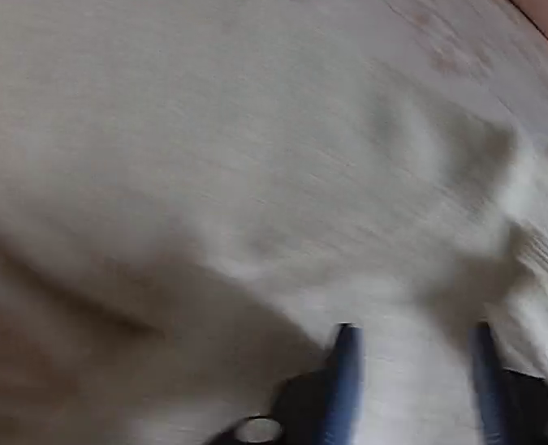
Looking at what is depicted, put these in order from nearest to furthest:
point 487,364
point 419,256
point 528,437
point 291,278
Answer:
point 528,437, point 487,364, point 291,278, point 419,256

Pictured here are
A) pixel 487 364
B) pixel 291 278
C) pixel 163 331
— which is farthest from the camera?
pixel 291 278

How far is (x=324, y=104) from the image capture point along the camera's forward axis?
0.21 metres

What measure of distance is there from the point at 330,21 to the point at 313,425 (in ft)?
0.75

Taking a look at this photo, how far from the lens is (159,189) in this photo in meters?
0.15

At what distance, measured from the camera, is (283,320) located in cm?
13.6

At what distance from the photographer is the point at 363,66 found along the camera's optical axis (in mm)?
246

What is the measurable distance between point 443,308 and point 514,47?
375mm

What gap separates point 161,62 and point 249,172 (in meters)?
0.05

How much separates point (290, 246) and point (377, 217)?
0.04 meters

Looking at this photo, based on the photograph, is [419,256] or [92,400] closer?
[92,400]

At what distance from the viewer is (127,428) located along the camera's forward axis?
0.340 ft

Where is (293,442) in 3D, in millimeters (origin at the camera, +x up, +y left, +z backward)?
(-37, -2, -79)

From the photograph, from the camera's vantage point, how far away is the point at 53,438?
0.10m

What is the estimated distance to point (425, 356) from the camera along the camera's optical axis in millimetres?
146

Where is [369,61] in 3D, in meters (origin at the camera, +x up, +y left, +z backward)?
(0.086, -0.049, -0.253)

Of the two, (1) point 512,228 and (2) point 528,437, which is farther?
(1) point 512,228

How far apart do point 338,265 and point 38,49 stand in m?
0.12

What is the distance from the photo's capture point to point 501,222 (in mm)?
206

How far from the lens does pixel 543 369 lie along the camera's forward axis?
0.17 m

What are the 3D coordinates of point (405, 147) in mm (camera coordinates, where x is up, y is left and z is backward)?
(34, -59, -217)

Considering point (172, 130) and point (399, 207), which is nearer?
point (172, 130)
